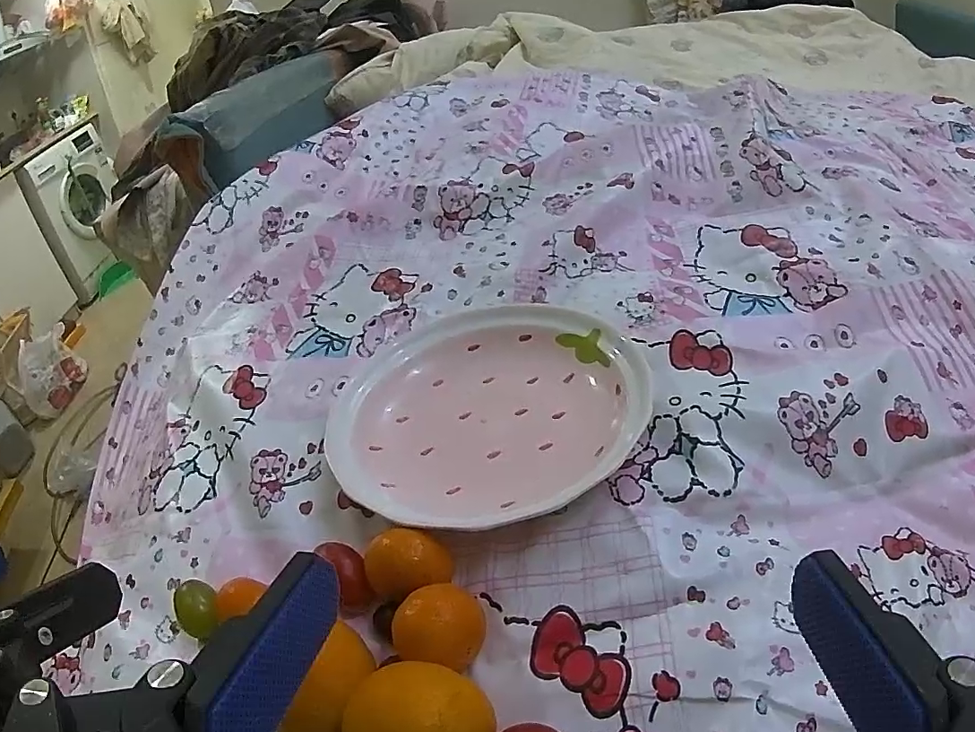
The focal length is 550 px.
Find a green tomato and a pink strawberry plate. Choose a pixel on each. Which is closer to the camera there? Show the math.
Green tomato: pixel (195, 615), depth ≈ 22.9 cm
Pink strawberry plate: pixel (485, 421), depth ≈ 34.9 cm
Compare the depths: 22.9 < 34.9
Closer: green tomato
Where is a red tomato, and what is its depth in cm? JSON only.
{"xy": [355, 595], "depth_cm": 25.1}
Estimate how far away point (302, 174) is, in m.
0.543
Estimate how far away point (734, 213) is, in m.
0.481
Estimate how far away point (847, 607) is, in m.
0.084
